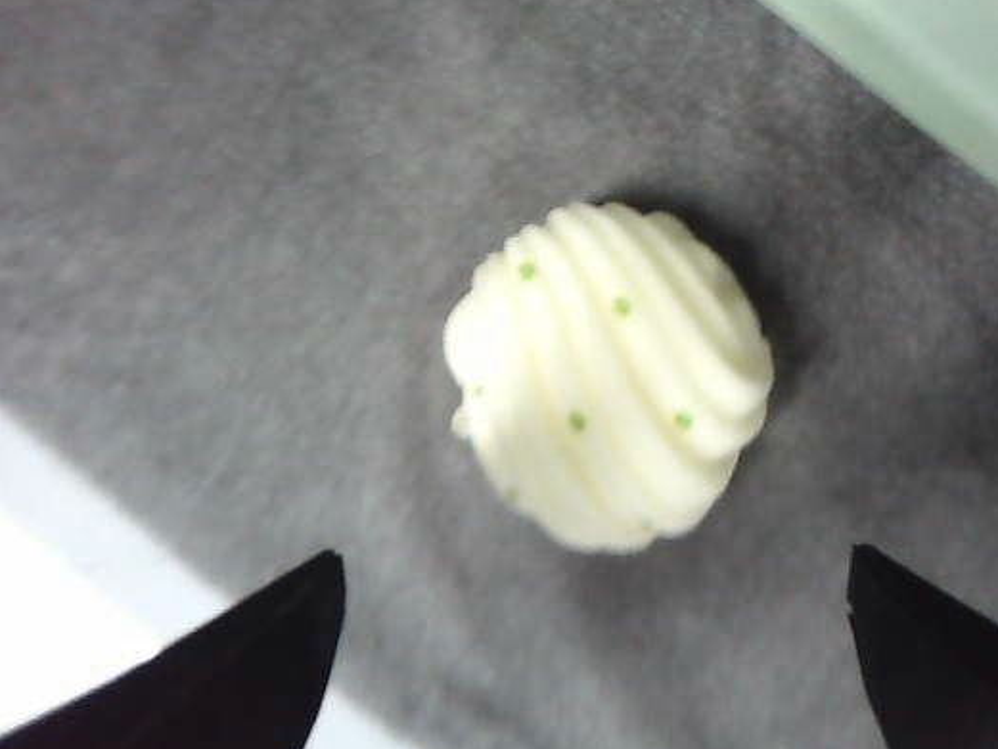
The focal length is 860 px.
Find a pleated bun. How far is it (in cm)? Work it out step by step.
Pixel: (610, 376)
Edge pixels: (478, 265), (731, 480)
Size in pixels = √((731 - 478)² + (480 - 265)²) = 332 px
True size ≈ 5.5 cm
Depth = focal length · true size / size in pixels = 860 · 5.5 / 332 = 14.2 cm
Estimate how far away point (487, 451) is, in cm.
14.2
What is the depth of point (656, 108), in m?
0.155
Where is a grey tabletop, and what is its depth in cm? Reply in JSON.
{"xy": [200, 202], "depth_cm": 16.8}
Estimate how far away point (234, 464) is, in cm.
17.3
